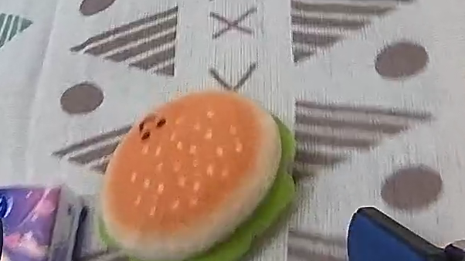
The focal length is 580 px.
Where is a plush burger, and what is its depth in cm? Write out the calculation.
Position in the image: (197, 181)
Edge pixels: (122, 254), (271, 114)
Span in pixels = √((271 - 122)² + (254 - 114)²) = 204 px
Real span ≈ 5.8 cm
Distance = focal length · real span / span in pixels = 580 · 5.8 / 204 = 16.5 cm
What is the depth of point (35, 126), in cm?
22.2
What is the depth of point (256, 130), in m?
0.158
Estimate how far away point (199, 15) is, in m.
0.220
